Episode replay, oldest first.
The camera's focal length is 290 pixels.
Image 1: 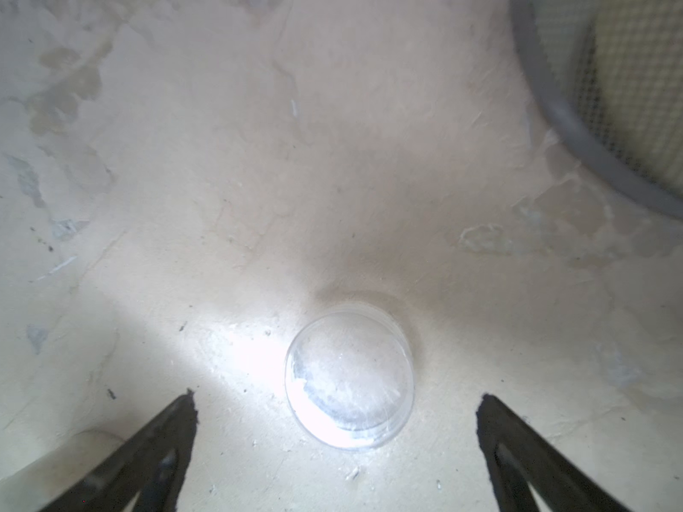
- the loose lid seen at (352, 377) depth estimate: 0.15 m
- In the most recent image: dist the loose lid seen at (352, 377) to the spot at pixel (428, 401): 0.04 m
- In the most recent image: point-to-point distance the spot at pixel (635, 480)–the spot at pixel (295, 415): 0.16 m
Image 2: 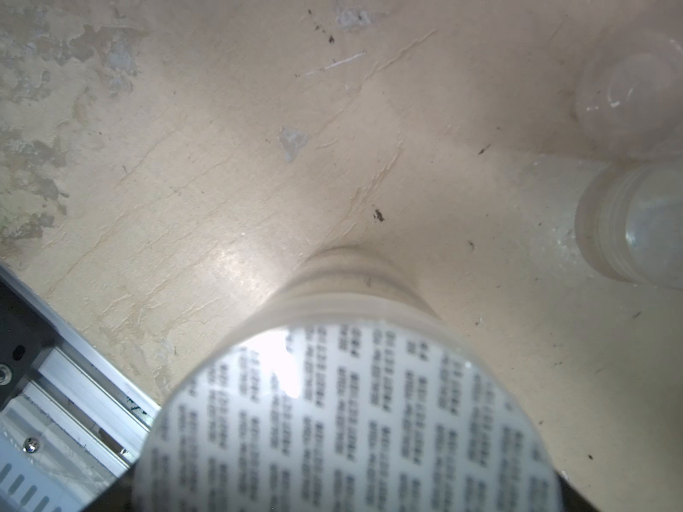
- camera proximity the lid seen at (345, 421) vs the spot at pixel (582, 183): the lid seen at (345, 421)
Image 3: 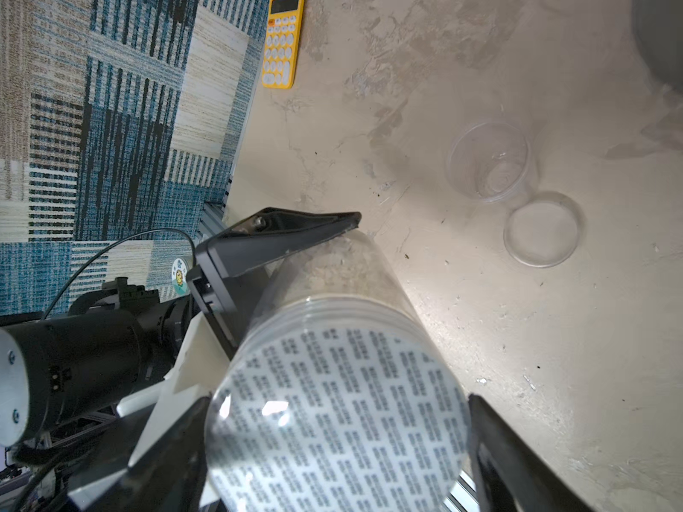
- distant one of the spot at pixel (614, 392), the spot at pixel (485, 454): the spot at pixel (614, 392)
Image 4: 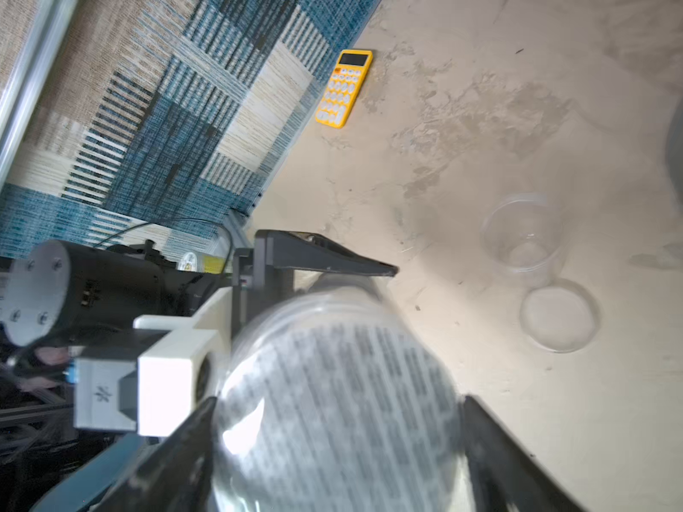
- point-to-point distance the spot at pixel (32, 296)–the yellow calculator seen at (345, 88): 0.55 m
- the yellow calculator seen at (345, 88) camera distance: 0.56 m
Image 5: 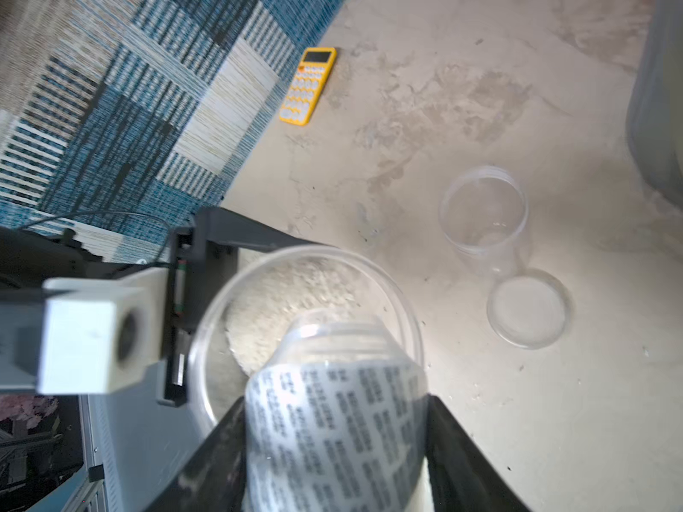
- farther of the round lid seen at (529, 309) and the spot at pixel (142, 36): the spot at pixel (142, 36)
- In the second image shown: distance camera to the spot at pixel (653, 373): 0.17 m
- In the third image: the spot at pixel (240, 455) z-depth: 0.09 m
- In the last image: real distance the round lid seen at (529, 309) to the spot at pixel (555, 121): 0.19 m
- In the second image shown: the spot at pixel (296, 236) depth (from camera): 0.17 m
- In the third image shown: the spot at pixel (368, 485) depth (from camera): 0.09 m
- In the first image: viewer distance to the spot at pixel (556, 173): 0.14 m
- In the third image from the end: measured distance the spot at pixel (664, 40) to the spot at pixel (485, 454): 0.37 m
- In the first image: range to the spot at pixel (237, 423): 0.17 m
